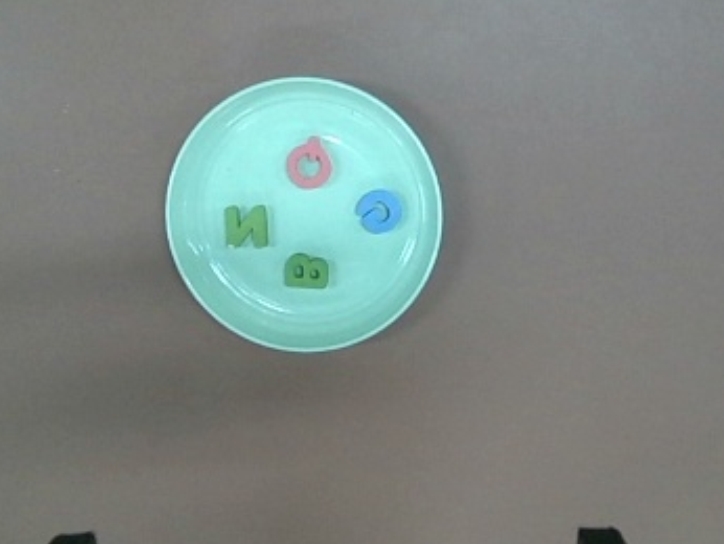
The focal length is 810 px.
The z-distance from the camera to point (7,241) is 25in.
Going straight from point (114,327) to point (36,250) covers 3in.
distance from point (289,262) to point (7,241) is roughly 9in
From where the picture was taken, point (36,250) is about 25in away.
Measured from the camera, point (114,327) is 25in away.
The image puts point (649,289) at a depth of 24in.
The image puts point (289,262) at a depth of 24in.
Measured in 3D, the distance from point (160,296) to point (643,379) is 15in.
